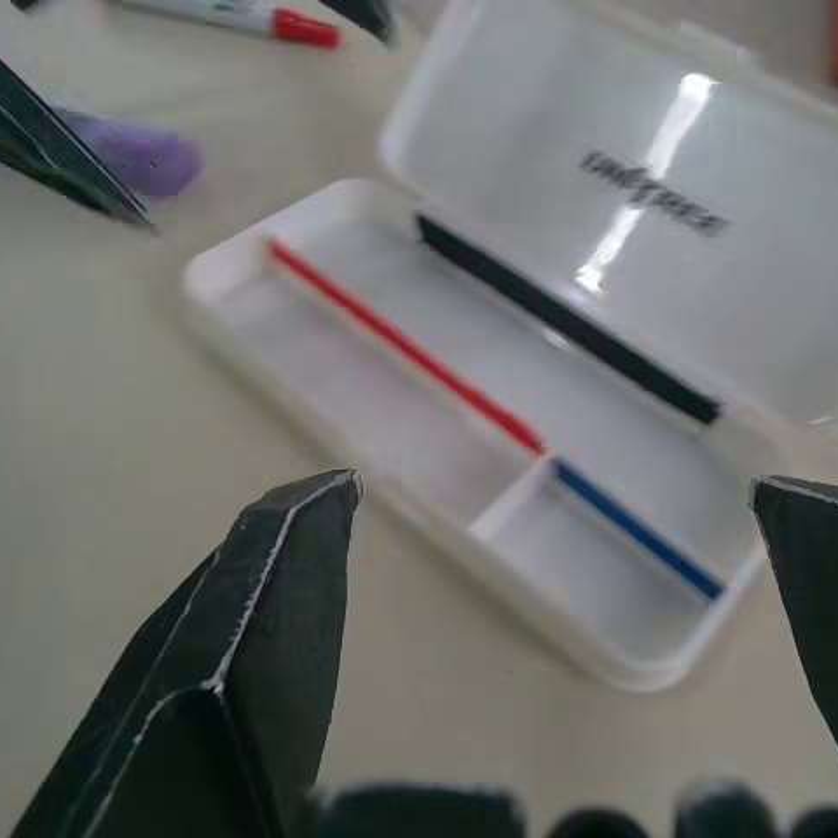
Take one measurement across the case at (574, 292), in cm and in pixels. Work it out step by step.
True size ≈ 16.8 cm
Endpoints: (403, 514), (750, 65)
Size in pixels = √((750 - 403)² + (514 - 65)²) = 567 px
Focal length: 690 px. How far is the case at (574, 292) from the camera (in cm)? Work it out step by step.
Distance from the camera = focal length · true size / size in pixels = 690 · 16.8 / 567 = 20.4 cm
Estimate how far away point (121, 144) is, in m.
0.26
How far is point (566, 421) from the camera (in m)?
0.21
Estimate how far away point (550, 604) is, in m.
0.17
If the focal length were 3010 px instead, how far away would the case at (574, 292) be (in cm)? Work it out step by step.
Distance from the camera = focal length · true size / size in pixels = 3010 · 16.8 / 567 = 89.2 cm
